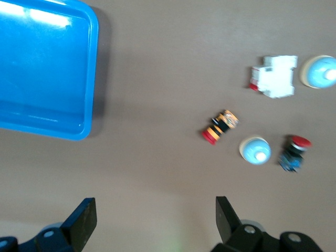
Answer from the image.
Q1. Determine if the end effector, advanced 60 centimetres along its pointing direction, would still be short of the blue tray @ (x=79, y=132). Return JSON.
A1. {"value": false}

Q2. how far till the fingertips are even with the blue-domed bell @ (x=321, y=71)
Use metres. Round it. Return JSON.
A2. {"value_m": 0.23}

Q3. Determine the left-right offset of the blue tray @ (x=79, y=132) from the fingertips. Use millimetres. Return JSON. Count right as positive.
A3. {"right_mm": -176}

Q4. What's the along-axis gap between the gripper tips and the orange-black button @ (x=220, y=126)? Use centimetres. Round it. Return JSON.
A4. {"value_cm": 26}

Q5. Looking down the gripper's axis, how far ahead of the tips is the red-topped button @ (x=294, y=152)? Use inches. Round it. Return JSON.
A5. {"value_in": 11}

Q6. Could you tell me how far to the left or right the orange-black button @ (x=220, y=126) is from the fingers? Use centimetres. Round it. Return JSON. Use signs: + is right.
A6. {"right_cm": 12}

